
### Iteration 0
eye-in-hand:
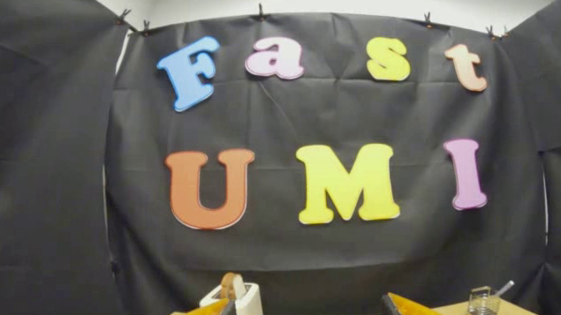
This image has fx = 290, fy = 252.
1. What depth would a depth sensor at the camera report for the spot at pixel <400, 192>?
37.3 inches, roughly.
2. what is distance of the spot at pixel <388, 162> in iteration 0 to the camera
38.7 inches or so.
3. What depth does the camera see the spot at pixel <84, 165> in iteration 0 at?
I'd estimate 35.8 inches.

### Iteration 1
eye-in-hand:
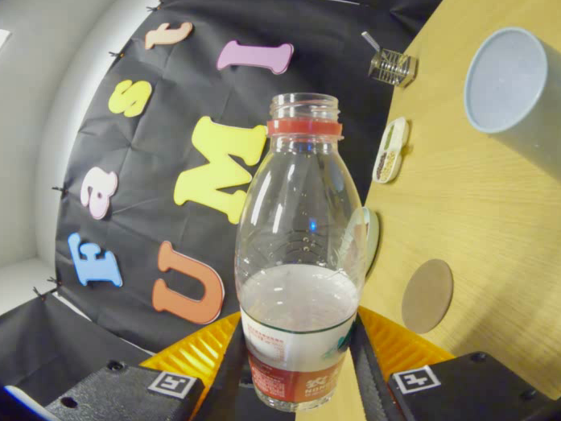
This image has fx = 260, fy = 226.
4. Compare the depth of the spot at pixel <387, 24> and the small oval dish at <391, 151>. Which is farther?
The spot at pixel <387, 24> is the more distant one.
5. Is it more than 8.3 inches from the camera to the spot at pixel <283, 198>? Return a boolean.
False
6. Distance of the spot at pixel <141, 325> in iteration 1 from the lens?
Around 37.1 inches.
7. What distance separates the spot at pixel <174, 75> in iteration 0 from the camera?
45.9 inches or so.
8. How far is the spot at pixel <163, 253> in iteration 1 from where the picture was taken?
About 35.8 inches from the camera.
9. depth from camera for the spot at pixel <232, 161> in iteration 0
I'd estimate 40.3 inches.
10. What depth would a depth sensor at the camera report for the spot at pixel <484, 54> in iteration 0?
Somewhere near 44.2 inches.
